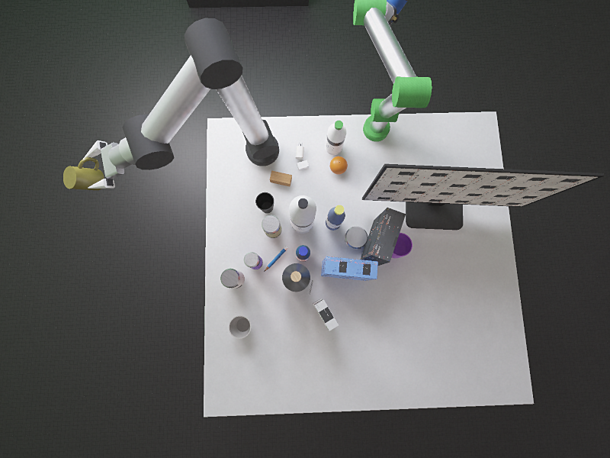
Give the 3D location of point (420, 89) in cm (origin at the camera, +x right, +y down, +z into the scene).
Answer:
(30.2, -36.4, 95.3)

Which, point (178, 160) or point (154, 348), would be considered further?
point (178, 160)

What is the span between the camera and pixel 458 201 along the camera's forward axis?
128.4cm

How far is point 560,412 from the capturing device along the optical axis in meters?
1.881

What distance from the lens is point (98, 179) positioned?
3.614 ft

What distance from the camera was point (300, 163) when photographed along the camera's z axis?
4.646 ft

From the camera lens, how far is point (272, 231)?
1.264 meters

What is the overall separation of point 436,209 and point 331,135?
19.59 inches

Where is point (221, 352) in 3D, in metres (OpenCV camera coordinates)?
(-0.301, 0.444, 1.311)

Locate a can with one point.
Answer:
(232,278)

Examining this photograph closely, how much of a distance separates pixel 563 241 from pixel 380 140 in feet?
4.427

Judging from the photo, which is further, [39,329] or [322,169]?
[39,329]

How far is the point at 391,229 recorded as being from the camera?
3.850 feet

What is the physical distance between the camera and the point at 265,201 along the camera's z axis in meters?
1.392

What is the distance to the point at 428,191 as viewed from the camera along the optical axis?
1.177 meters

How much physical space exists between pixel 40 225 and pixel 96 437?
1.151m

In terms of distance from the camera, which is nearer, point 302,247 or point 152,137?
point 152,137

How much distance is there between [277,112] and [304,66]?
339mm

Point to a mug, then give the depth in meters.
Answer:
(82, 175), 1.059 meters

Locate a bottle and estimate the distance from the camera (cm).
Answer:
(302,214), 112.6 cm
